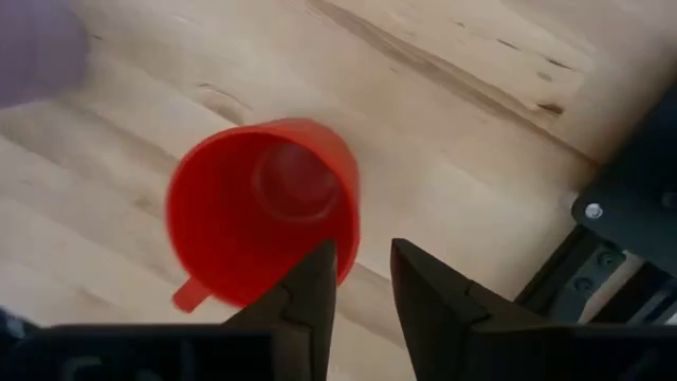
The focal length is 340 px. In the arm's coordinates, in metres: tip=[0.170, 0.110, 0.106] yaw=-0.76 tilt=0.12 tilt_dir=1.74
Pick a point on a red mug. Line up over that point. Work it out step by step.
Red mug: pixel (266, 213)
Going straight down, the gripper lands at: (371, 168)
Offset right in the picture ≈ -0.071 m
Offset up in the picture ≈ -0.031 m
Picture right, in the arm's axes = (cos(yaw), sin(yaw)) = (cos(-0.76), sin(-0.76)) = (0.725, -0.689)
Picture up, in the arm's axes = (-sin(yaw), cos(yaw)) = (0.689, 0.725)
Move = offset right × picture right + offset up × picture up = -0.071 × (0.725, -0.689) + (-0.031) × (0.689, 0.725) = (-0.073, 0.026) m
Target = tip + move = (0.170, 0.110) + (-0.073, 0.026) = (0.097, 0.136) m
Length of the move = √((-0.073)² + 0.026²) = 0.077 m
Lined up to begin with (within 0.02 m)? 0.077 ≥ 0.02, so no
